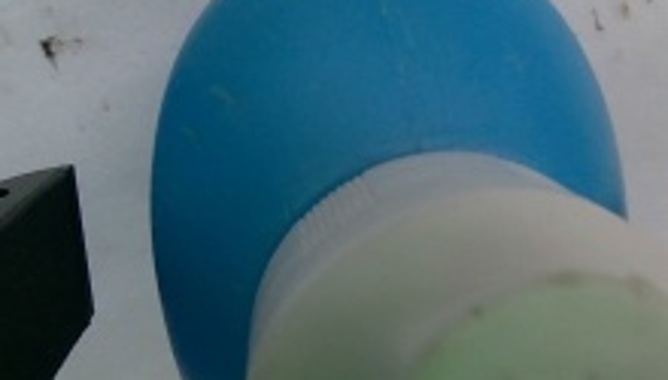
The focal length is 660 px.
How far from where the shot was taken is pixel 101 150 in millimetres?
223

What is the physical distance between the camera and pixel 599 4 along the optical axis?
227 millimetres

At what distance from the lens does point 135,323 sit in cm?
24.1

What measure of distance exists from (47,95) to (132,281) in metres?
0.07

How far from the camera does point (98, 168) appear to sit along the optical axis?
0.23 metres

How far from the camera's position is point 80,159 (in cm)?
22.3

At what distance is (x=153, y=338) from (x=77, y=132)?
0.08m

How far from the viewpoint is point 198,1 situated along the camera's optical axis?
0.21m

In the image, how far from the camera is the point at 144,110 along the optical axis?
0.22 metres

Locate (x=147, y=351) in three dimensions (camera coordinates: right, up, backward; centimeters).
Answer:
(-6.9, -5.9, -24.4)

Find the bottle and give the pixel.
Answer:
(365,101)

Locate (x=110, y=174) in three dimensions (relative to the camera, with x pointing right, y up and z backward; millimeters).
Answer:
(-76, 5, -226)

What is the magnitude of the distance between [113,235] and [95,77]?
0.06 meters

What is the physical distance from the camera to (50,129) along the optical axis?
0.22 meters
